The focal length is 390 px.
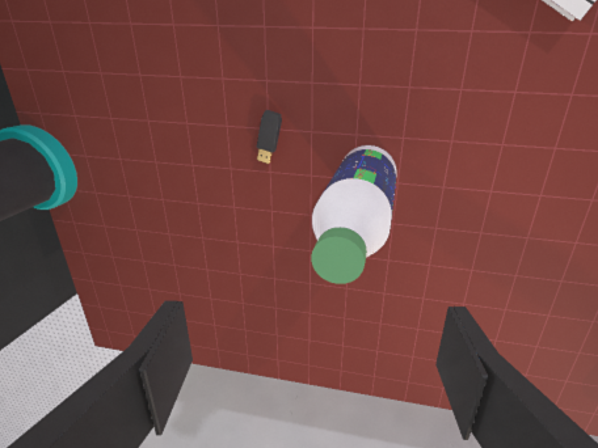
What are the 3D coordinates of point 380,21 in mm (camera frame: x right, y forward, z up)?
(65, 312, 157)

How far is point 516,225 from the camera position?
0.344 metres

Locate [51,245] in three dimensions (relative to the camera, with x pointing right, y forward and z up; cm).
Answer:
(-40.0, 65.4, -3.9)

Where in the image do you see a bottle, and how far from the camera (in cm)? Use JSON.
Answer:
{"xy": [353, 214], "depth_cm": 23.1}

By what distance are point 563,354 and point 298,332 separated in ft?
0.952

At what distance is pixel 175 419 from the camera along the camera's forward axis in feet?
2.299

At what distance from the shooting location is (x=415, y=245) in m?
0.378

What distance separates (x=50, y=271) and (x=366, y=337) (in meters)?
0.533

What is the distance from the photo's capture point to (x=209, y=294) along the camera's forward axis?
47.2 cm

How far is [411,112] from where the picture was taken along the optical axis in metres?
0.331

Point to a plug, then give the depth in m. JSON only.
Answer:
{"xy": [268, 135], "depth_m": 0.362}

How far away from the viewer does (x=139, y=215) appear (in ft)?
1.476

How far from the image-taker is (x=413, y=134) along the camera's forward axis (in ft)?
1.107

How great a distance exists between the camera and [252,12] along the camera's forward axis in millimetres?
335
